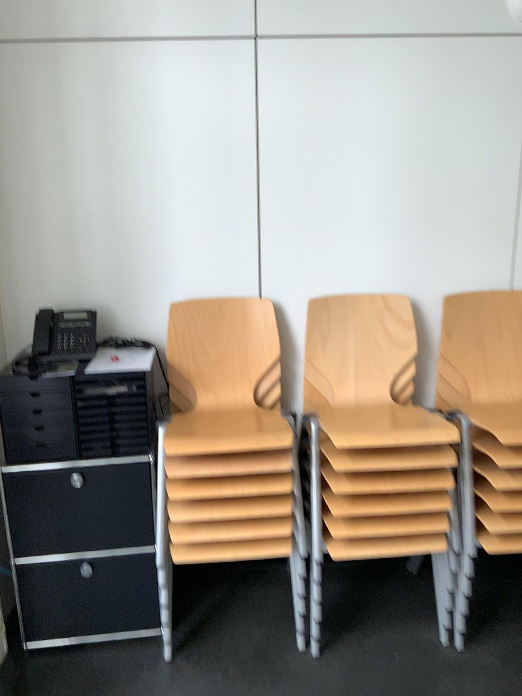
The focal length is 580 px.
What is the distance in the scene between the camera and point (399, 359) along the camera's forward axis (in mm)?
2225

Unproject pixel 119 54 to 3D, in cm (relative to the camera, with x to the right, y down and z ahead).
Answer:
(-50, -101, 205)

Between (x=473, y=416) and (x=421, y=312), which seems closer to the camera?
(x=473, y=416)

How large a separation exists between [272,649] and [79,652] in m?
0.71

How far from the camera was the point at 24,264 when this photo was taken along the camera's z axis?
221 centimetres

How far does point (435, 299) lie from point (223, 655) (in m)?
1.55

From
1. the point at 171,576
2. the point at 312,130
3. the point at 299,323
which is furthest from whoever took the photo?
the point at 171,576

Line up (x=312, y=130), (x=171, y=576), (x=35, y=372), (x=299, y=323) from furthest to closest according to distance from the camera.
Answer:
(x=171, y=576), (x=299, y=323), (x=312, y=130), (x=35, y=372)

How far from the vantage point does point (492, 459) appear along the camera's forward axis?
78.8 inches

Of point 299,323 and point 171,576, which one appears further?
point 171,576

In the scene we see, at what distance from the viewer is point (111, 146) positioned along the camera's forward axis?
6.95 feet

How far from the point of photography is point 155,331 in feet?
7.47

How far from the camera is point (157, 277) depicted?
2234 millimetres

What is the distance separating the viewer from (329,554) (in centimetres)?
200

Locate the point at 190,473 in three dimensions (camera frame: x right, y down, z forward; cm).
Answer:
(-22, 42, 184)

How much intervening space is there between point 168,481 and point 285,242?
38.8 inches

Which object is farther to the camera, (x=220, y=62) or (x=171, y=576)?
(x=171, y=576)

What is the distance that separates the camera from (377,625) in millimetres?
2223

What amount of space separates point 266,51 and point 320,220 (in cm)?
62

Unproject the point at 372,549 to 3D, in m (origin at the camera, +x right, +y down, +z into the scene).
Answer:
(0.38, 0.70, 1.95)

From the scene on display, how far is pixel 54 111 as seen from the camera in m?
2.09

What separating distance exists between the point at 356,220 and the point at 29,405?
1.34m

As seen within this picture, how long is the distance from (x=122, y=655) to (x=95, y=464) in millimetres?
745
